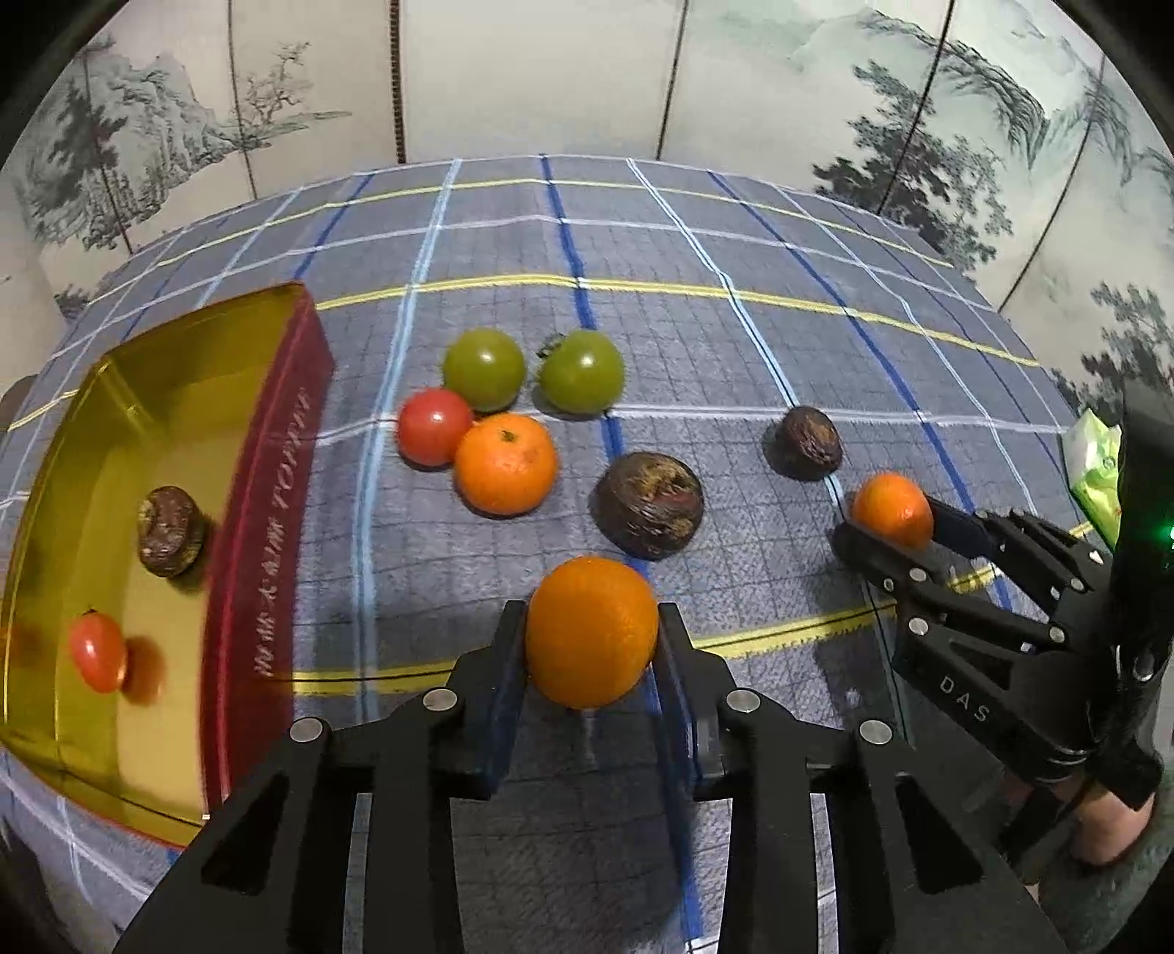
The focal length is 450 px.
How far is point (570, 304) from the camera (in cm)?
24.4
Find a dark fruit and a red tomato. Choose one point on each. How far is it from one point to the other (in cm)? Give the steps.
Dark fruit: at (646, 501), depth: about 15.1 cm
Red tomato: at (434, 419), depth: about 15.9 cm
Difference across the image: about 8.2 cm
Depth difference = 15.9 - 15.1 = 0.8 cm
Straight-line distance = sqrt(difference across the image^2 + depth difference^2) = sqrt(8.2^2 + 0.8^2) = 8.2 cm
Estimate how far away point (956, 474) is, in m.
0.208
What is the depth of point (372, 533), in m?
0.157
